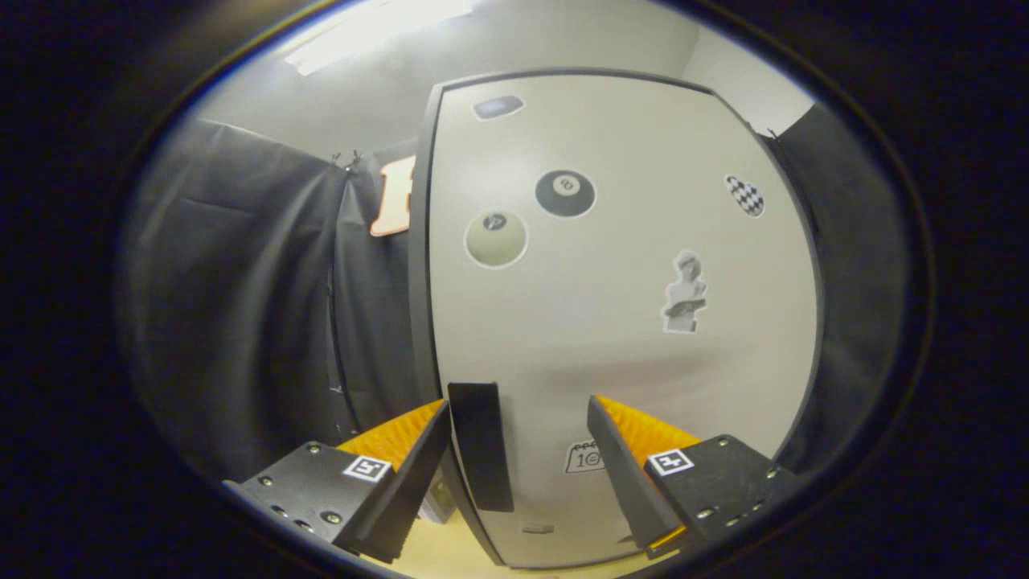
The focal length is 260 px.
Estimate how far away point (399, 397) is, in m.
0.487
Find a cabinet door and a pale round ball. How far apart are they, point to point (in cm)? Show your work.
Cabinet door: at (611, 338), depth ≈ 15.0 cm
Pale round ball: at (495, 238), depth ≈ 15.2 cm
Difference in the image plane ≈ 9.7 cm
Depth difference = 15.2 - 15.0 = 0.2 cm
Straight-line distance = sqrt(difference in the image plane^2 + depth difference^2) = sqrt(9.7^2 + 0.2^2) = 9.7 cm
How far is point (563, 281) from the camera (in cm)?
15.1
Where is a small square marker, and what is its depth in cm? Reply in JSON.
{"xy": [671, 461], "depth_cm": 6.5}
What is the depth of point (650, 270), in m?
0.150
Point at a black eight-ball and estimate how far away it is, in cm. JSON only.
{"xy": [565, 193], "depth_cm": 15.1}
